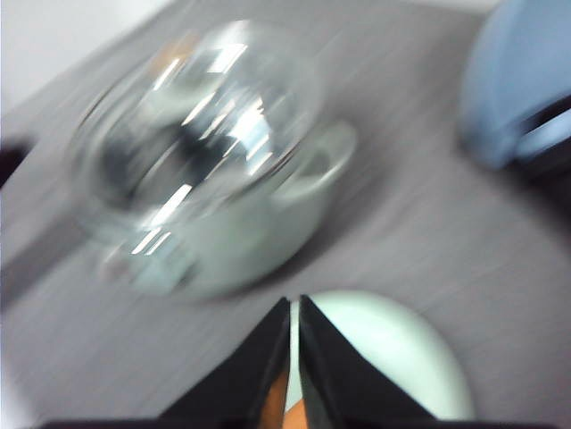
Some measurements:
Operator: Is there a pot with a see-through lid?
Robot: Yes, there is a pot with a clear lid.
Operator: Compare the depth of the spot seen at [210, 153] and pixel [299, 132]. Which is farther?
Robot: spot seen at [210, 153]
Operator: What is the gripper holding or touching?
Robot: Possibly something orange; contact is unclear
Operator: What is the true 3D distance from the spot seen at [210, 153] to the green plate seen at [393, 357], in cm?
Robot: 31.3
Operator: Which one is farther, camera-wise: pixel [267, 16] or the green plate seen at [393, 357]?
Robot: pixel [267, 16]
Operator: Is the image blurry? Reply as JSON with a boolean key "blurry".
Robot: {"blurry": true}
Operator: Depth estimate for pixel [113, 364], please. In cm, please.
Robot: 39.7
